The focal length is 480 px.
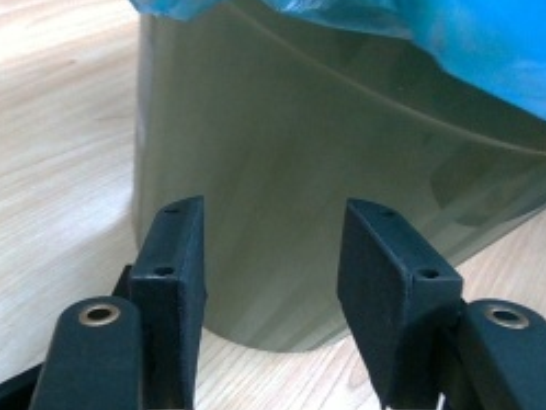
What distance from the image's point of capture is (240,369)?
0.238 metres

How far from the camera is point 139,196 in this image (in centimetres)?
22.8

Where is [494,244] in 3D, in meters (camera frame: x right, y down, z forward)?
(0.163, 0.030, 0.367)

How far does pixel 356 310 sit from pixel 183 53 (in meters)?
0.094

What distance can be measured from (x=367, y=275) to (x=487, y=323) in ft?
0.086

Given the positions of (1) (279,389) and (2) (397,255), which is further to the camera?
(1) (279,389)

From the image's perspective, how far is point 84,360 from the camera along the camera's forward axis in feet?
0.196

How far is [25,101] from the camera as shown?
298 millimetres

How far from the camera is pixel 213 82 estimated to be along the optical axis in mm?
144

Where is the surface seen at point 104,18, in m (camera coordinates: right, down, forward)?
(-0.137, -0.151, 0.380)

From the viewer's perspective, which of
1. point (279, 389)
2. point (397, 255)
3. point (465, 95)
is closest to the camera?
point (397, 255)

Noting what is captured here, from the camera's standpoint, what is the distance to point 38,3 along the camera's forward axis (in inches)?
14.37

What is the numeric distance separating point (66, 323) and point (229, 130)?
0.096 metres

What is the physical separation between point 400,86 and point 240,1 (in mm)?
46

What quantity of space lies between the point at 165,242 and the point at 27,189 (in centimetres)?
21.1

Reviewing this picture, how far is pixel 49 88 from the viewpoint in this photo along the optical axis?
31.2cm

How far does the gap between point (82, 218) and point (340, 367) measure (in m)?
0.165

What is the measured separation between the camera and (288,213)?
16.5 cm

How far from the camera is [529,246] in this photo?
0.379 m

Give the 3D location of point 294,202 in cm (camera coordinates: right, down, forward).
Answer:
(0.7, -0.1, 16.1)

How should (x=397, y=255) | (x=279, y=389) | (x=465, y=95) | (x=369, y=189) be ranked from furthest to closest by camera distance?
(x=279, y=389)
(x=369, y=189)
(x=465, y=95)
(x=397, y=255)

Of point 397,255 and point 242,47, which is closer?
point 397,255

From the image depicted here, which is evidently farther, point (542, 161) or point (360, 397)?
point (360, 397)
